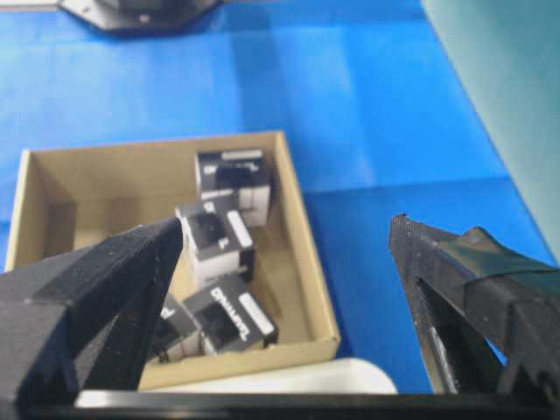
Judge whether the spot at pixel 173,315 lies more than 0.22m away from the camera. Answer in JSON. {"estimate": true}
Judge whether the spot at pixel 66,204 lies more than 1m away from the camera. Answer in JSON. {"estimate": false}
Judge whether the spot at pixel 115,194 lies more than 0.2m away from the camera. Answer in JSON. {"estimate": true}
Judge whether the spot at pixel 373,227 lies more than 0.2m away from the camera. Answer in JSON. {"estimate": true}
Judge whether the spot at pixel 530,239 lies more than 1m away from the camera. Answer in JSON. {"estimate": false}
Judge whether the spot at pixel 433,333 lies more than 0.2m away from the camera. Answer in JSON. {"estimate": false}
